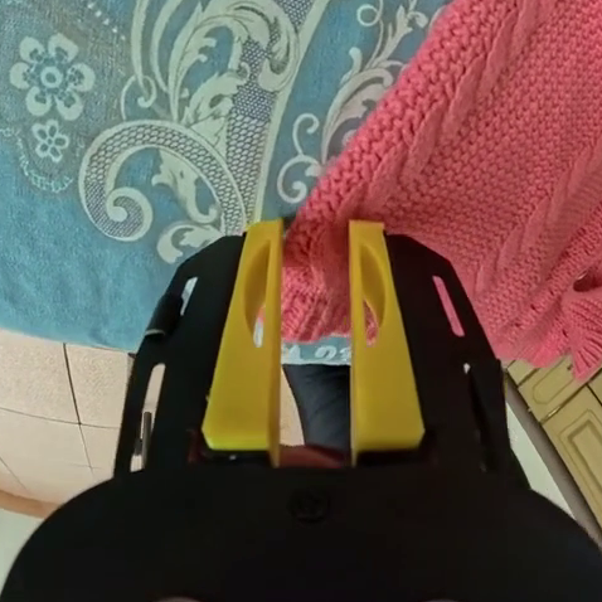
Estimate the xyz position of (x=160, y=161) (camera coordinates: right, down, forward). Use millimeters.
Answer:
(-65, -62, 146)

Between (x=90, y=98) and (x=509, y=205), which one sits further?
(x=509, y=205)

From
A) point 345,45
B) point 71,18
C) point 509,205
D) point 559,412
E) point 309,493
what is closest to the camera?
point 309,493

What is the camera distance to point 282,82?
133 millimetres

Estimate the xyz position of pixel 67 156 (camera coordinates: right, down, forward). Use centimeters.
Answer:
(-10.8, -6.1, 13.1)

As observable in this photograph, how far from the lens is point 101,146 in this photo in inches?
5.25

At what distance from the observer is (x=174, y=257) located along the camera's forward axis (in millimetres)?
185

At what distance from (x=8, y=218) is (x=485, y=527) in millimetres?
217

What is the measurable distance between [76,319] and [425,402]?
210 mm

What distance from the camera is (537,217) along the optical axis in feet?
0.670

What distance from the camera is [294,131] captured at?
0.151 meters

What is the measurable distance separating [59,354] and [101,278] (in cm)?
104.7

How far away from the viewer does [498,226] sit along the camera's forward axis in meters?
0.200

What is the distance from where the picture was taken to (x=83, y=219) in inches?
6.12

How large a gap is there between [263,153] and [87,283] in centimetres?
12.5

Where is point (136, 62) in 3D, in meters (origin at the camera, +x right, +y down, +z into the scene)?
(-0.068, -0.093, 0.112)

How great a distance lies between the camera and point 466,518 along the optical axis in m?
0.050

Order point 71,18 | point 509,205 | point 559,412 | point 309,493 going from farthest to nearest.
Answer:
point 559,412, point 509,205, point 71,18, point 309,493

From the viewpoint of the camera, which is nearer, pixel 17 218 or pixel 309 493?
pixel 309 493

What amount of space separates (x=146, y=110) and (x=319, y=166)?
0.086 meters

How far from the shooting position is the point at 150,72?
11.7 centimetres

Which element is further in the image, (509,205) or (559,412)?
(559,412)

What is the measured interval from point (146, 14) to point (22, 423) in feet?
5.727
